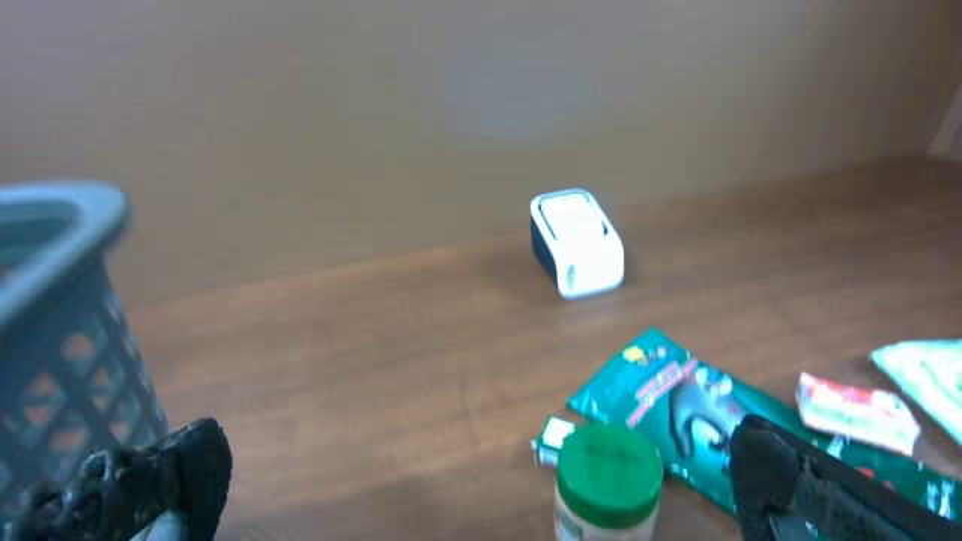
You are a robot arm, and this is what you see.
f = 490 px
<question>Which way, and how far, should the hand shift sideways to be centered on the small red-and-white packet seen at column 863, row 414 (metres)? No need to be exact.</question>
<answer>About 0.31 m to the right.</answer>
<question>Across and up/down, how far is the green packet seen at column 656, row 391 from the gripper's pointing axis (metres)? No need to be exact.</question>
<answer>Move the gripper 0.15 m to the right and 0.21 m down.</answer>
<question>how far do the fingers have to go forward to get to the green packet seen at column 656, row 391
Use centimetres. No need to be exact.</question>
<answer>27 cm more.</answer>
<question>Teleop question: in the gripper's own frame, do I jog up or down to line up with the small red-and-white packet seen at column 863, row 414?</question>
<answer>Move down.</answer>
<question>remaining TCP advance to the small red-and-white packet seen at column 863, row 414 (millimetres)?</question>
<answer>Estimated 228 mm.</answer>
